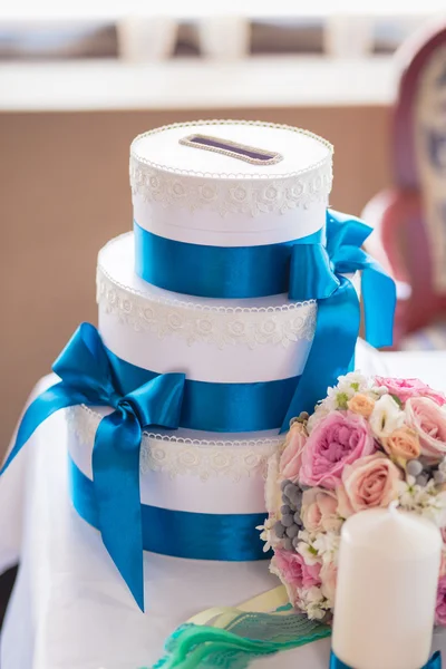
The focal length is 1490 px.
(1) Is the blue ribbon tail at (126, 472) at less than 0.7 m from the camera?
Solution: no
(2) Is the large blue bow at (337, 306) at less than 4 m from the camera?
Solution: yes
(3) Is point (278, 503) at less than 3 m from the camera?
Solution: yes
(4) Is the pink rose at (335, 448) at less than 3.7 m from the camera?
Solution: yes
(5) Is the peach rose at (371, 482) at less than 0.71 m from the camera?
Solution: no
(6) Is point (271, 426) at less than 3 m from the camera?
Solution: yes
